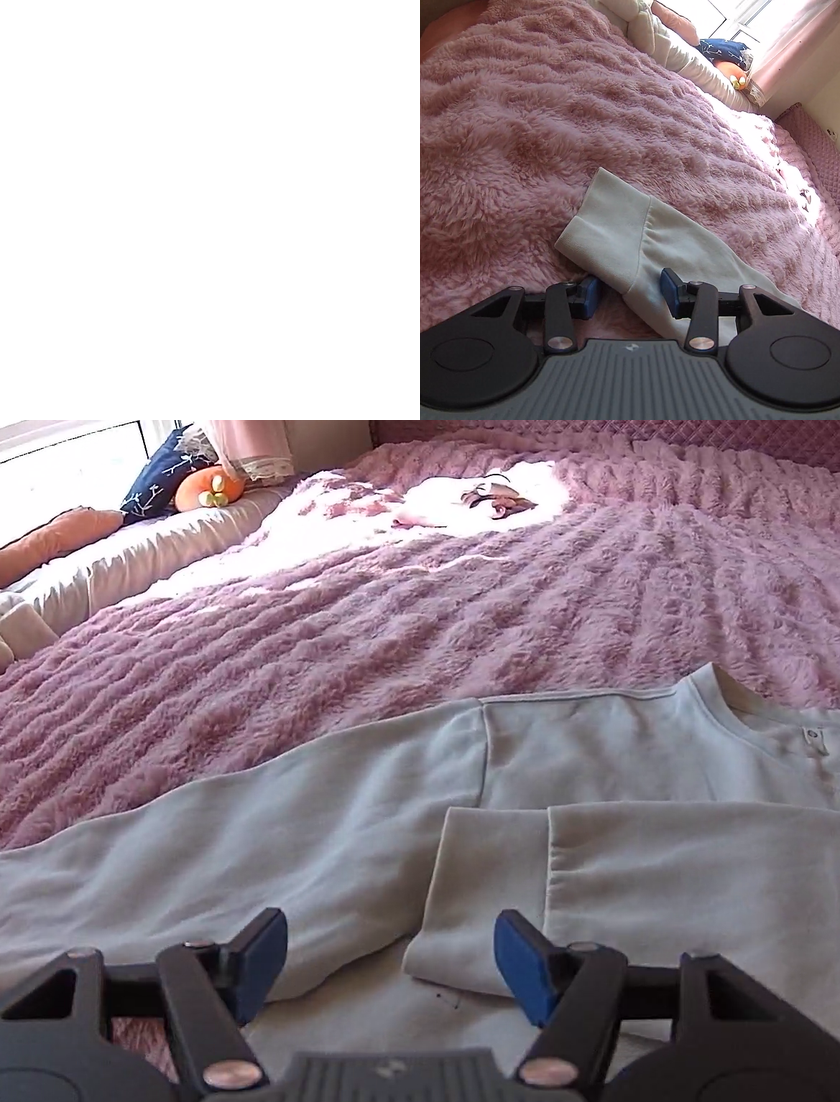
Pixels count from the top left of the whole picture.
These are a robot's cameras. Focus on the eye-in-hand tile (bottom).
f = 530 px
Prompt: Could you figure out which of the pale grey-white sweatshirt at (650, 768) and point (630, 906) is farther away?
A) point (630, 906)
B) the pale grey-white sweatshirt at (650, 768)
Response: B) the pale grey-white sweatshirt at (650, 768)

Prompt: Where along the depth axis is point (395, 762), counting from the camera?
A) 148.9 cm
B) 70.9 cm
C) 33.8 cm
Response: C) 33.8 cm

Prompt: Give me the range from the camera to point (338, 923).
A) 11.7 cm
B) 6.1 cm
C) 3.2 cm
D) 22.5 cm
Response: D) 22.5 cm

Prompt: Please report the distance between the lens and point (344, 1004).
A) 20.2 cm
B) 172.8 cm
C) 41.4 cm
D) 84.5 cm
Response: A) 20.2 cm

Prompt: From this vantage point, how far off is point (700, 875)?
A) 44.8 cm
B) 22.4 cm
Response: B) 22.4 cm

